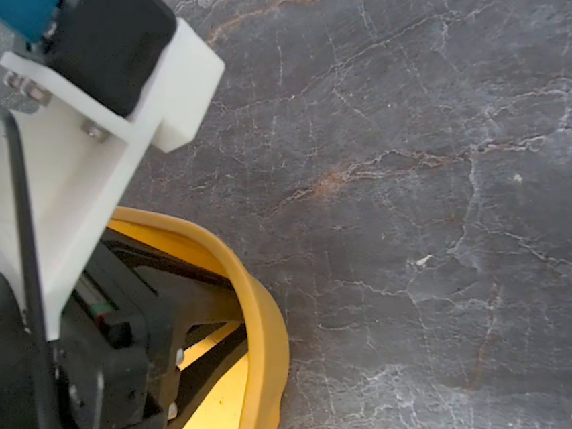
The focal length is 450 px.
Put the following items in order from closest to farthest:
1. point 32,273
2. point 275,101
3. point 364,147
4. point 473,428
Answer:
point 32,273
point 473,428
point 364,147
point 275,101

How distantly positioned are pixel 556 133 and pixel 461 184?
0.129 feet

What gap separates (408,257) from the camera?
205 millimetres

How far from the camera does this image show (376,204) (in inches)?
8.48

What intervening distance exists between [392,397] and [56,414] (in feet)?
0.442

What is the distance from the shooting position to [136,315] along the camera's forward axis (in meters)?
0.119

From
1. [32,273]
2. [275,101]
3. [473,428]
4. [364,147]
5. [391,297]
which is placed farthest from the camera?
[275,101]

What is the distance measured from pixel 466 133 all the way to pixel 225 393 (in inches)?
6.15

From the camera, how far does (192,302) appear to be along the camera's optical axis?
14.9cm

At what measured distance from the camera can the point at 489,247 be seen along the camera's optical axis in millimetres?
196

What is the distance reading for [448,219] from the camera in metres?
0.204

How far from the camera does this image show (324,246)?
218 mm

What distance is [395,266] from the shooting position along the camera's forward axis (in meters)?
0.206

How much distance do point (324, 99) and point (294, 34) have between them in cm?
4.2

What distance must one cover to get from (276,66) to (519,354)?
6.78 inches

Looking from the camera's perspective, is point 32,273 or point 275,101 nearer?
point 32,273

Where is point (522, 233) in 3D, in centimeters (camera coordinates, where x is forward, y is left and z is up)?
(19.3, -9.4, -0.8)

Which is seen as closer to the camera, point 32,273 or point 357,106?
point 32,273

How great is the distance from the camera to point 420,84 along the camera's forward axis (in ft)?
0.731

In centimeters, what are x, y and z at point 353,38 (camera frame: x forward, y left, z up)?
(24.0, -3.2, 8.2)

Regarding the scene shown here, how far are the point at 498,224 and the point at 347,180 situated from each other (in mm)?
66

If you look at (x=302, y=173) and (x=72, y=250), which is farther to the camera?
(x=302, y=173)

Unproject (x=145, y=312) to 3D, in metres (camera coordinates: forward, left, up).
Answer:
(0.121, 0.040, -0.026)
